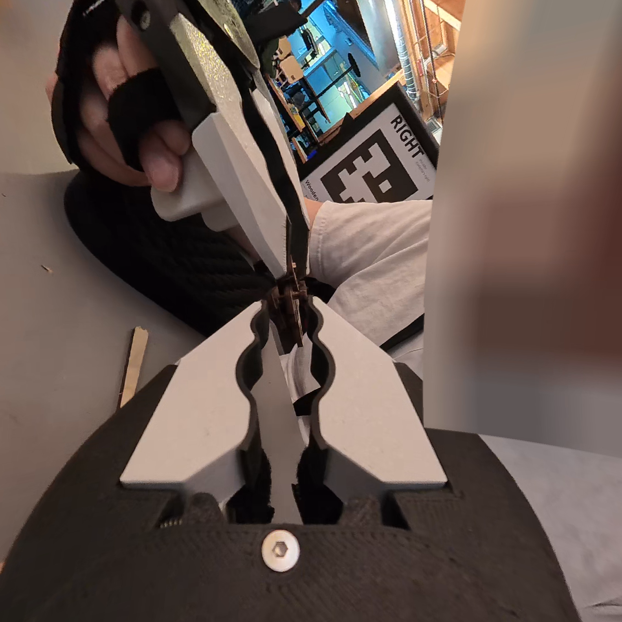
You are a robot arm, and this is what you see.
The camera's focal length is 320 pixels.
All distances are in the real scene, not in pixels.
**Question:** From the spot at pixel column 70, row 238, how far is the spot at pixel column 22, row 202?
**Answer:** 0.026 m

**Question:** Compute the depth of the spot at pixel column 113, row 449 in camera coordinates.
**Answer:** 0.065 m

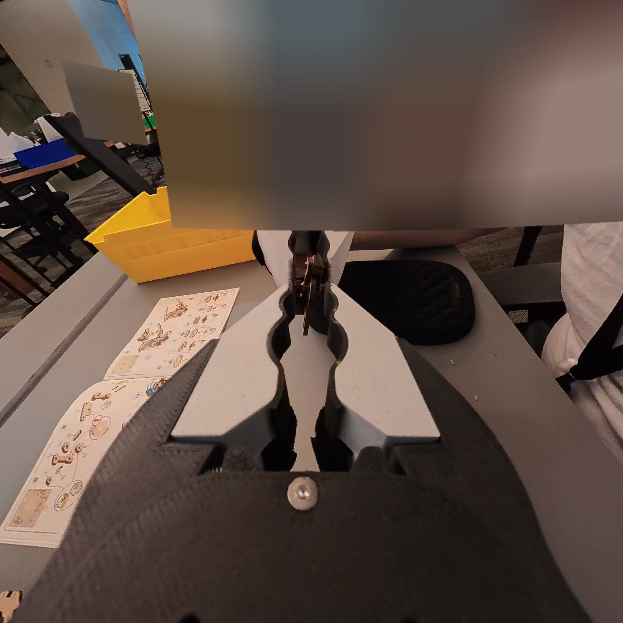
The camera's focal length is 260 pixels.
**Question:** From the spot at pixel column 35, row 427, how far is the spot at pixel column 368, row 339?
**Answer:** 0.406 m

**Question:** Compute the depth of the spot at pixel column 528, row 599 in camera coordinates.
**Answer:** 0.038 m

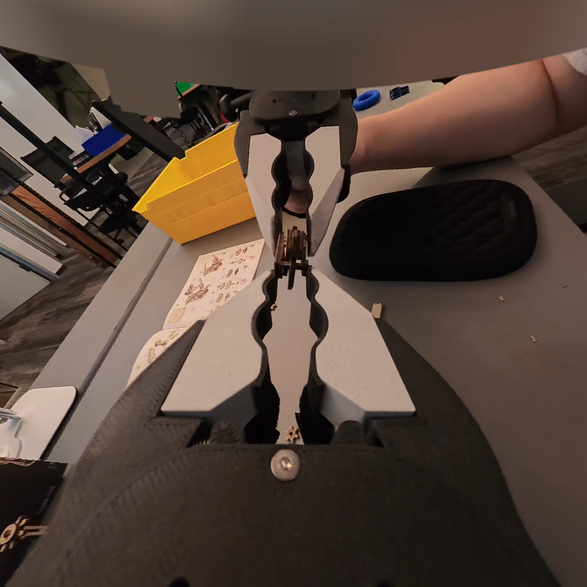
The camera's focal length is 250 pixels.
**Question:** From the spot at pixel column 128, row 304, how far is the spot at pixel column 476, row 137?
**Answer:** 0.575 m

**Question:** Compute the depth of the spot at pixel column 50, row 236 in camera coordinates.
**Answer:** 3.651 m

